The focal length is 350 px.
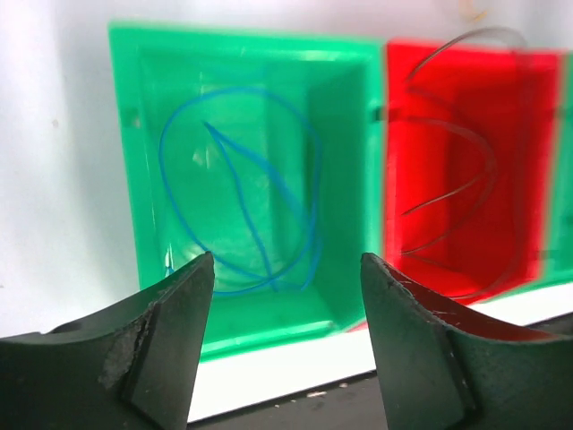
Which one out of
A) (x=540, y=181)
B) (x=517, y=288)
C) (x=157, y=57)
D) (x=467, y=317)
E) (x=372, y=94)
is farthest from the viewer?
(x=517, y=288)

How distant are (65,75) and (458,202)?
0.283 meters

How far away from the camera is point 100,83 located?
200 millimetres

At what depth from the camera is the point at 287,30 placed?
0.748 feet

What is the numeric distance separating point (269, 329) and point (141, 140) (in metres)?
0.134

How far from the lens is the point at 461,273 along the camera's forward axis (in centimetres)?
27.7

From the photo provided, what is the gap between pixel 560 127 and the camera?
21.2 cm

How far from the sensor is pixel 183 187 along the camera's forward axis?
0.222m

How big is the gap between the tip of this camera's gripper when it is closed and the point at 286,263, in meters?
0.107

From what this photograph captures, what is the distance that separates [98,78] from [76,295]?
0.132m

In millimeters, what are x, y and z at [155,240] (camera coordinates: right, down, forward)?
(-60, 10, 156)

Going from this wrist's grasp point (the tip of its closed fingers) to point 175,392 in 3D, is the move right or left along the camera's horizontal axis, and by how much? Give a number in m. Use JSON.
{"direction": "left", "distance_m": 0.031}

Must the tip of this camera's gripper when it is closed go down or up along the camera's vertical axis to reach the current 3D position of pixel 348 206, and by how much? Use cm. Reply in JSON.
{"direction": "up", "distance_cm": 2.4}

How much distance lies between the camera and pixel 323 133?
0.734 ft

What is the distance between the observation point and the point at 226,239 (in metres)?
0.237

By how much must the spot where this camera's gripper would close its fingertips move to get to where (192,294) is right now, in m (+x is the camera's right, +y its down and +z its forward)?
(-0.031, 0.008, -0.032)

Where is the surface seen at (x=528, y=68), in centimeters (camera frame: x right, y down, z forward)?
(13.6, -8.5, 19.7)

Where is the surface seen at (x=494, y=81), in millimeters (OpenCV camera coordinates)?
(128, -85, 217)

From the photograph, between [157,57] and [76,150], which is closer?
[157,57]

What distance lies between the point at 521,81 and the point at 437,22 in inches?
3.42

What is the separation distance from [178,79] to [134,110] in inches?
3.05

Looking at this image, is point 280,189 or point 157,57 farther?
point 280,189

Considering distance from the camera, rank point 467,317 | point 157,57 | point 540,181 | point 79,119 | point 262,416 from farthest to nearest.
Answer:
point 262,416
point 540,181
point 79,119
point 157,57
point 467,317

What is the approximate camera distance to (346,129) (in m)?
0.195

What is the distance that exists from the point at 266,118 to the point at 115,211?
11.2 centimetres

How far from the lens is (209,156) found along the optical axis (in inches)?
8.84
